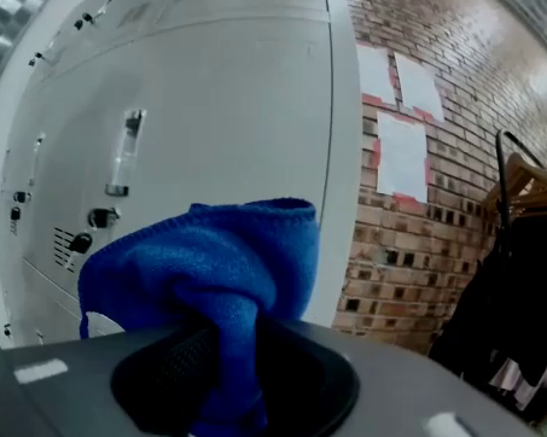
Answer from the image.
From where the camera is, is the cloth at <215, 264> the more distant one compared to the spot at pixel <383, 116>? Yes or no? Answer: no
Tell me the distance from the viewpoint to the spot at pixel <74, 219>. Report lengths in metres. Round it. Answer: 0.16
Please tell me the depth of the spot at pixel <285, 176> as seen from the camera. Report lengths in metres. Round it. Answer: 0.16
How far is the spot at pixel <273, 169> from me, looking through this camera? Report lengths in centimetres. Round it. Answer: 16
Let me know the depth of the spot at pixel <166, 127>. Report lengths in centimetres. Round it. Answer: 16
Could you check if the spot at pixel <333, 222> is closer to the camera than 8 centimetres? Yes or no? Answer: no
